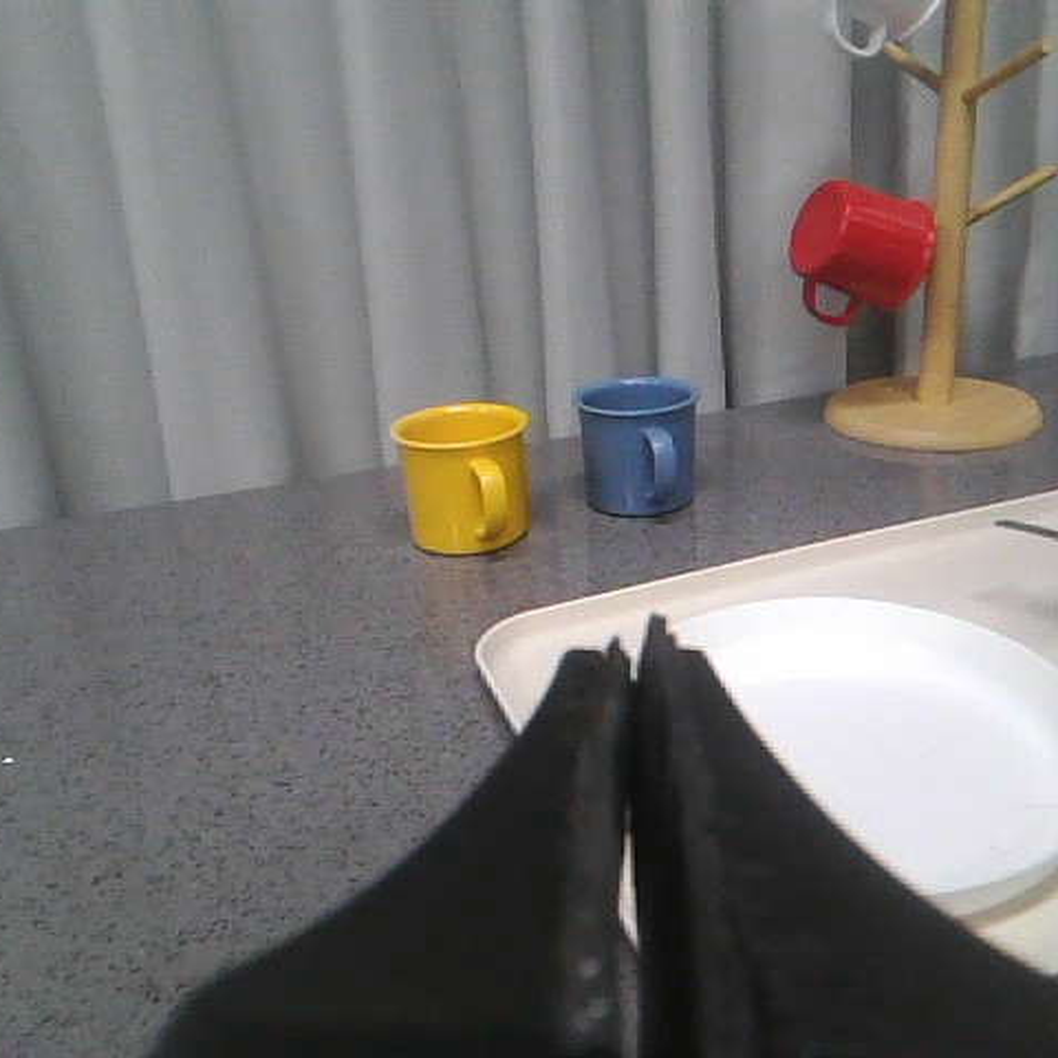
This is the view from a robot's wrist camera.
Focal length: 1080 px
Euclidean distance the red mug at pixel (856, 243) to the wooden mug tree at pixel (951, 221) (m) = 0.090
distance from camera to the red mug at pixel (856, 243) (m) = 0.689
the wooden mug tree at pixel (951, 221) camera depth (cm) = 73.5
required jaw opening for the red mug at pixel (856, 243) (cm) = 9.4
